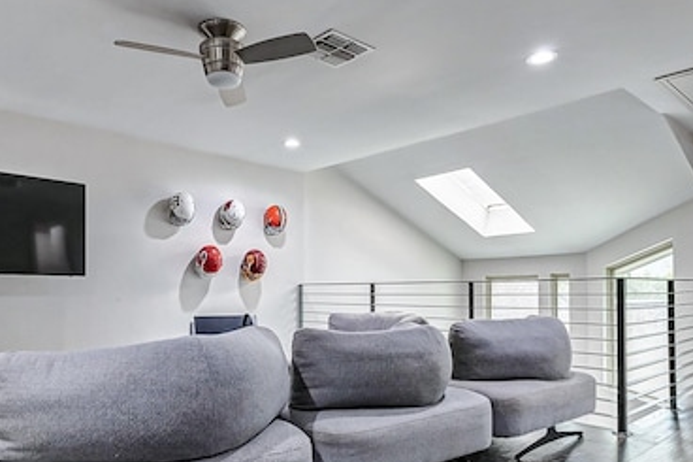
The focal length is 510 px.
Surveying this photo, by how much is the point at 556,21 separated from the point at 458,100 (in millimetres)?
1160

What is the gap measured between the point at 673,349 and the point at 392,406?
3248 mm

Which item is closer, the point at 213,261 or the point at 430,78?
the point at 430,78

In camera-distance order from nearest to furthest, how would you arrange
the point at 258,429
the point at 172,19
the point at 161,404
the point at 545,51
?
1. the point at 161,404
2. the point at 258,429
3. the point at 172,19
4. the point at 545,51

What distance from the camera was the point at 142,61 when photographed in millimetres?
3178

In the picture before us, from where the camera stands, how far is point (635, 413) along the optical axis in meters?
3.73

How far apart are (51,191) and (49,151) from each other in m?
0.42

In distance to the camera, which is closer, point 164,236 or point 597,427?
point 597,427

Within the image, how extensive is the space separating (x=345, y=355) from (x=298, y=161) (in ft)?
11.7

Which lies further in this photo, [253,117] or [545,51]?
[253,117]

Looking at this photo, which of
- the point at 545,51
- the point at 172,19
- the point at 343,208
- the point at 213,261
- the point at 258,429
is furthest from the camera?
the point at 343,208

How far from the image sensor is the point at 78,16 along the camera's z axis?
8.70 feet

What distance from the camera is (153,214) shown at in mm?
4693

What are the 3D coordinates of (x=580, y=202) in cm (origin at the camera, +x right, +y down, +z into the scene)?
(254, -27, 573)

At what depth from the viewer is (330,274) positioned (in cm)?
624

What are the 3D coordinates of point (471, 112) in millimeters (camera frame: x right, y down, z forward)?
(987, -917, 4241)

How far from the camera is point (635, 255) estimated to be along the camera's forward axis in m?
5.99

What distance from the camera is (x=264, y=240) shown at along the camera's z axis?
5.54 metres

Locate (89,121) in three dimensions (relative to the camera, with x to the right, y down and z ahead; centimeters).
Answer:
(-212, -88, 421)

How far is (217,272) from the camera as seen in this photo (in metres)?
5.05

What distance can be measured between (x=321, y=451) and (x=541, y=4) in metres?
2.37

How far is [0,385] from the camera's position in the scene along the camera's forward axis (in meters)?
1.44

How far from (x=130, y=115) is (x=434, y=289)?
4744 millimetres
